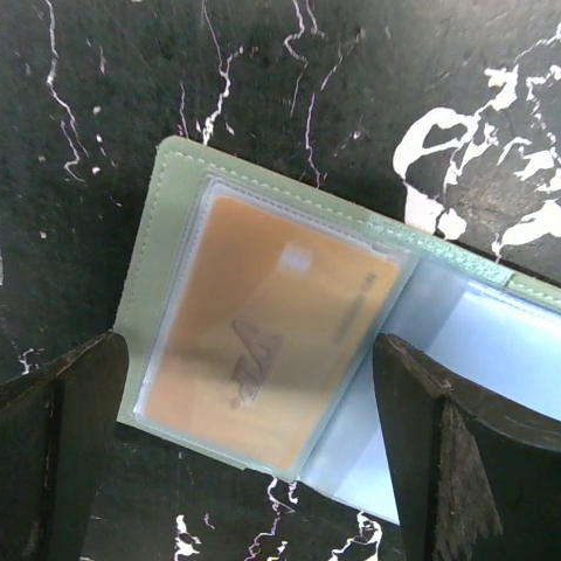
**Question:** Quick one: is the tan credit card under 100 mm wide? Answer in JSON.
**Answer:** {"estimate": true}

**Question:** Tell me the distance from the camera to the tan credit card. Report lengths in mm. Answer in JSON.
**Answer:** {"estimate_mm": 150}

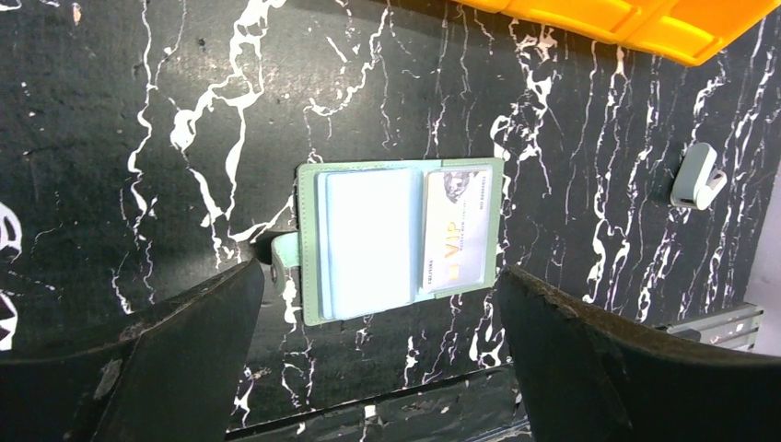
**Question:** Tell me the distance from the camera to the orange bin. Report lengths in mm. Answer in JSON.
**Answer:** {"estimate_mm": 304}

